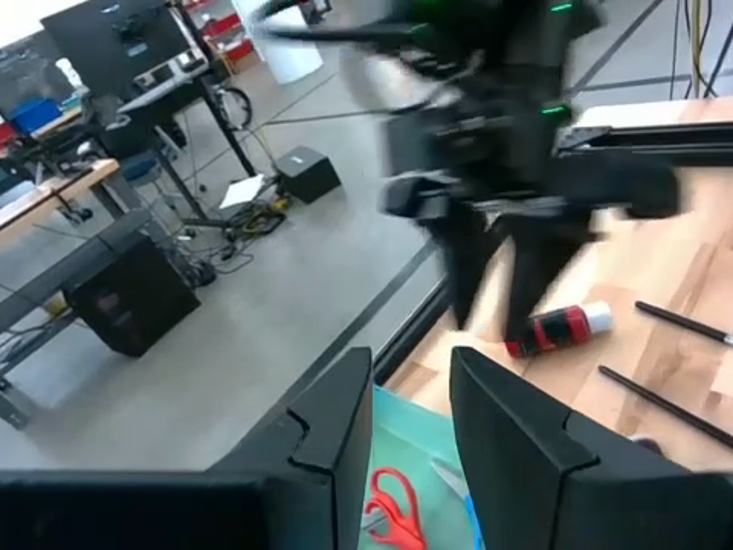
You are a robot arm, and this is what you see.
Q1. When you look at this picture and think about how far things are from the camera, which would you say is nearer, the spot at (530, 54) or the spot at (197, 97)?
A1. the spot at (530, 54)

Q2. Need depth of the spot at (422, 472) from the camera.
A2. approx. 0.43 m

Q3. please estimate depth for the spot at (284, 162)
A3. approx. 3.49 m

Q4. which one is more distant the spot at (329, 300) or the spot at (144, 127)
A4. the spot at (144, 127)

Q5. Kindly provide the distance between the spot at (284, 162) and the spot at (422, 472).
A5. approx. 3.27 m

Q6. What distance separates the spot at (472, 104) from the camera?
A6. approx. 0.25 m

